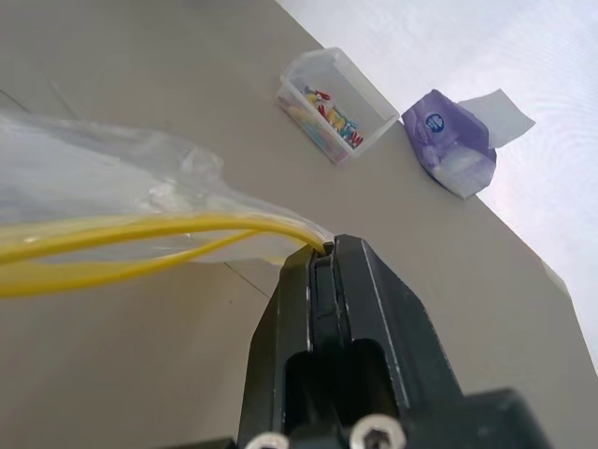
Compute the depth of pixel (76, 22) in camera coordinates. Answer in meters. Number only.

0.242

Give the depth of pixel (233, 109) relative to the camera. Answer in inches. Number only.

11.9

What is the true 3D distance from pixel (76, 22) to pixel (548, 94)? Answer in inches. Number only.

27.6

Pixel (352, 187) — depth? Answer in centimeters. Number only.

35.1

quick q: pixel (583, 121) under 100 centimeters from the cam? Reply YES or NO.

YES

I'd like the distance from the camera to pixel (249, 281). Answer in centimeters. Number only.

21.1

